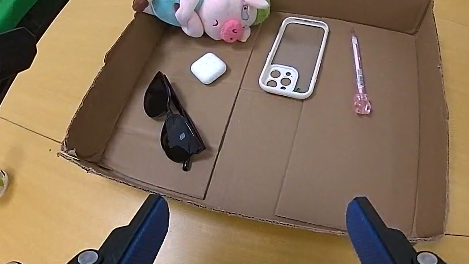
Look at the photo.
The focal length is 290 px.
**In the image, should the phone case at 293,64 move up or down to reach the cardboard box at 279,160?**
down

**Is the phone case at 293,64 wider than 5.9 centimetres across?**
yes

